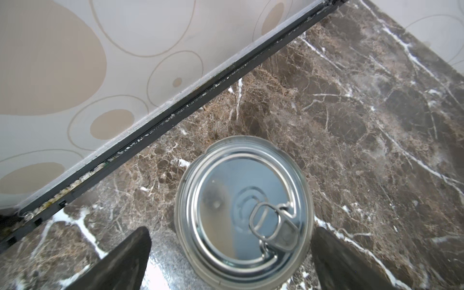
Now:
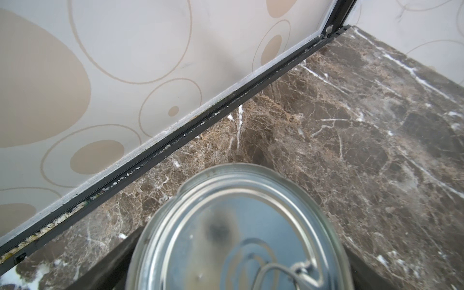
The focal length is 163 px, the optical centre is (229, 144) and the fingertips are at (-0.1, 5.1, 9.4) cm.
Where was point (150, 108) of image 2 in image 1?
[157, 79]
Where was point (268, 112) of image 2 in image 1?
[265, 85]
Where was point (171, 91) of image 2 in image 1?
[176, 64]
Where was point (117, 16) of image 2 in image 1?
out of view
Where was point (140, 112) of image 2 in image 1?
[147, 84]
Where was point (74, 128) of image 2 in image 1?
[93, 98]
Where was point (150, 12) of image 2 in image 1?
out of view
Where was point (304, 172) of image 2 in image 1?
[293, 141]
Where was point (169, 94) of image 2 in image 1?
[174, 66]
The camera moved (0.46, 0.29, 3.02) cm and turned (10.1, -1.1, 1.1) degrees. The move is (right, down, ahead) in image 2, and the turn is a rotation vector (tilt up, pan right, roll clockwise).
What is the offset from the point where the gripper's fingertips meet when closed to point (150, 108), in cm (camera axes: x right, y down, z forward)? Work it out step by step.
Match in image 1: (157, 79)
Lens distortion: small
With the camera's turn undone = (157, 79) rotated by (-10.1, 1.1, -1.1) degrees = (163, 112)
Parallax in x = 163 − 150 = 13 px
Pixels from centre = 163 − 229 = -66 px
Depth = (focal length × move right − pixels from centre × move ahead) / parallax = (163 × 0.46 − (-66) × 3.02) / 13 = (74.98 − (-199.32)) / 13 = 274.3 / 13 = 21.1 cm
Right of the camera ≈ -10.2 cm
Down from the camera ≈ -4.5 cm
From the fingertips = (right, down, depth) − fingertips = (-10.2, -4.5, 21.1) − (-0.1, 5.1, 9.4) = (-10.1, -9.6, 11.7) cm
If I closed now, would that point be between the fingertips? no
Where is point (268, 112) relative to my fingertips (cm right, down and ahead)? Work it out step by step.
Match in image 1: (265, 85)
Lens distortion: small
With the camera's turn undone = (265, 85) rotated by (-10.1, 1.1, -1.1) degrees = (266, 115)
Parallax in y = 115 − 112 = 3 px, too small to triangulate
Depth ≈ 23.8 cm
Right of the camera ≈ 5.6 cm
Down from the camera ≈ -4.5 cm
From the fingertips = (right, down, depth) − fingertips = (5.6, -4.5, 23.8) − (-0.1, 5.1, 9.4) = (5.7, -9.6, 14.4) cm
If I closed now, would that point be between the fingertips? no
